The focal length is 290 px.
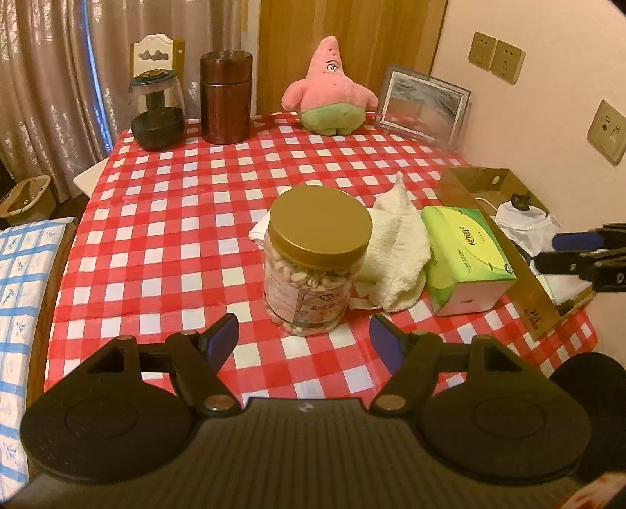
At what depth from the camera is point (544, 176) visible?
1.448 ft

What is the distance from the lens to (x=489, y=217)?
0.394 metres

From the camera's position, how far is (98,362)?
6.7cm

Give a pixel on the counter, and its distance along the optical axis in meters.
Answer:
[176,235], 0.404 meters

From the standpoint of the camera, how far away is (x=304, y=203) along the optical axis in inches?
10.59

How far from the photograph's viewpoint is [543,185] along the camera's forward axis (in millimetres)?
448

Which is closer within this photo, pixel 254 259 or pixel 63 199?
pixel 254 259

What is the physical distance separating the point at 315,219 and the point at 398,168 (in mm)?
396

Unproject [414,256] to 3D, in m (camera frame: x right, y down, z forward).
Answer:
(0.129, 0.009, 0.333)

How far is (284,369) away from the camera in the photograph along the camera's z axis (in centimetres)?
29.3

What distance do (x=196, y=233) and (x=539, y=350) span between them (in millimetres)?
543

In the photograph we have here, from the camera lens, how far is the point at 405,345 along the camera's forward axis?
9.9cm

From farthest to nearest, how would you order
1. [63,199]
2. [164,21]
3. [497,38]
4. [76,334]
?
[63,199], [164,21], [497,38], [76,334]

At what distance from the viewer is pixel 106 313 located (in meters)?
0.302

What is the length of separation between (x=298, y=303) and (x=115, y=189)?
0.423 metres

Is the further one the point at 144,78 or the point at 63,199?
the point at 63,199

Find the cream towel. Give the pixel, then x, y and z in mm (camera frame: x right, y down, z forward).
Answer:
(397, 250), at (111, 3, 345)

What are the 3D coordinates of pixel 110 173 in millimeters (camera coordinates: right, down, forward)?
(-400, -154, 488)

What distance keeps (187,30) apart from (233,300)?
1419 millimetres
